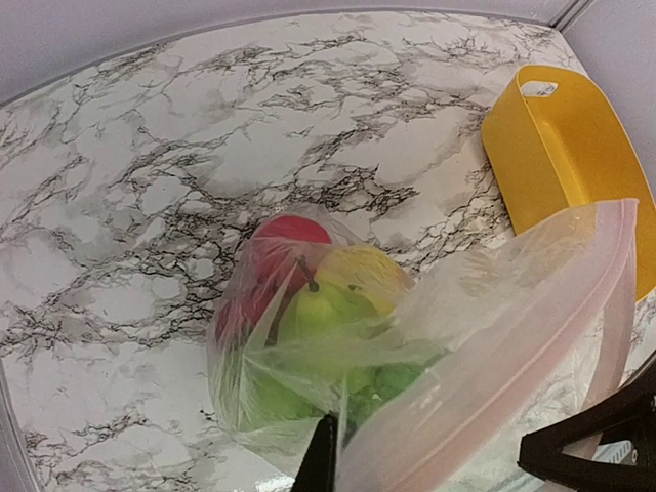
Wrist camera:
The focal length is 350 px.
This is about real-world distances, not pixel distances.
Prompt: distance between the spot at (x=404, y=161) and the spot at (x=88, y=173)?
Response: Approximately 38.4 cm

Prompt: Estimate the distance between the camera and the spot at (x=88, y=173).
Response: Approximately 33.4 cm

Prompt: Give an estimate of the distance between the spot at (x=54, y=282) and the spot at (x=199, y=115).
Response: Approximately 26.0 cm

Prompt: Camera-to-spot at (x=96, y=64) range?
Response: Approximately 36.7 cm

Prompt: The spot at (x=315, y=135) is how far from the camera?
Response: Approximately 39.1 cm

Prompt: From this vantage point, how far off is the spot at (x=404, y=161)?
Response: Approximately 40.4 cm

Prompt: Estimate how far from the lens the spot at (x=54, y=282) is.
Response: Approximately 30.2 cm

